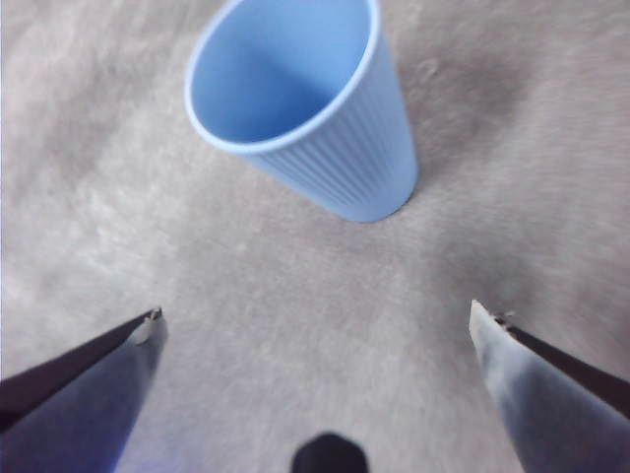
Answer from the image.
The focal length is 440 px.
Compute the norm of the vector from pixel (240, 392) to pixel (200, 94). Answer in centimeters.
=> 15.5 centimeters
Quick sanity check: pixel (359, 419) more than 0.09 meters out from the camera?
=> yes
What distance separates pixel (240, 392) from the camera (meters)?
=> 0.241 meters
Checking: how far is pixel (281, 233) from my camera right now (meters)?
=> 0.268 meters
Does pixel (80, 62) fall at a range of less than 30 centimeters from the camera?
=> no
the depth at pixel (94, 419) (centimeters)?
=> 9.4 centimeters
